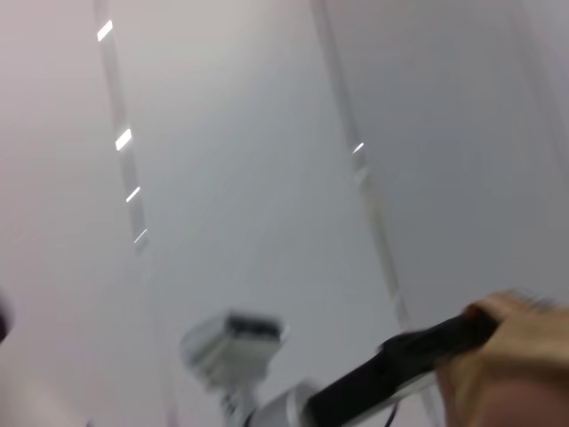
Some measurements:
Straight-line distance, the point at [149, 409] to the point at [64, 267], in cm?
roughly 23.9 cm
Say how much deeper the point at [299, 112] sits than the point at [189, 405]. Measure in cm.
roughly 17.0 cm
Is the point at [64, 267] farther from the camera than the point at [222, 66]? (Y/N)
N
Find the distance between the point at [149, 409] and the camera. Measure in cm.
roughly 77.2 cm
